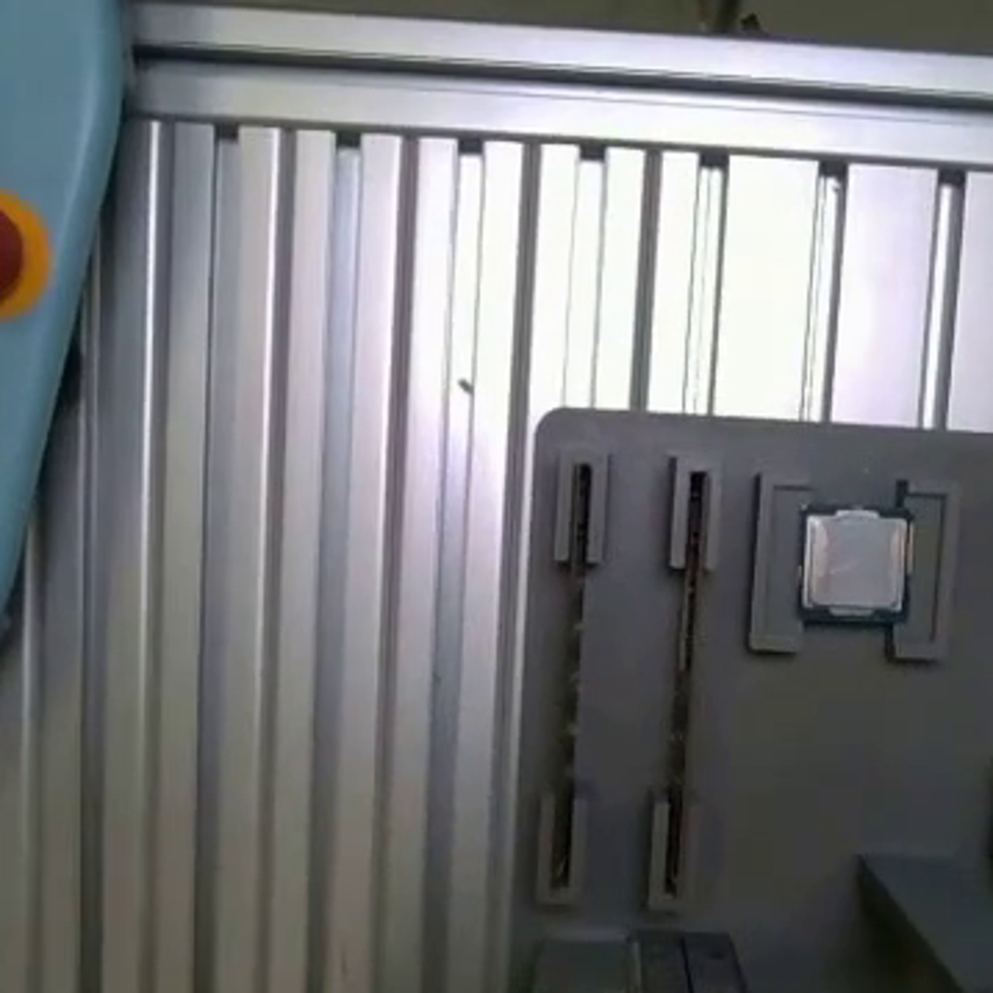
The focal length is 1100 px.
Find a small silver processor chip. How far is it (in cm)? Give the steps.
Location: (847, 564)
Edge pixels: (853, 619), (858, 508)
Apparent size = √((858 - 853)² + (619 - 508)²) = 111 px
Actual size ≈ 3.6 cm
Depth = focal length · actual size / apparent size = 1100 · 3.6 / 111 = 35.7 cm
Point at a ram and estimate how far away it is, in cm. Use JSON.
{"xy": [678, 678], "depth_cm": 36.3}
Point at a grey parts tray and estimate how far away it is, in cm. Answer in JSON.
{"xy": [819, 780], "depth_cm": 36.9}
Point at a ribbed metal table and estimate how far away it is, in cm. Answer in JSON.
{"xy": [323, 642], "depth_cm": 36.9}
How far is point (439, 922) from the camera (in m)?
0.38
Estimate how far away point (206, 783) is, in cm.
37.4
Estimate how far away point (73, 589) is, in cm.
36.7
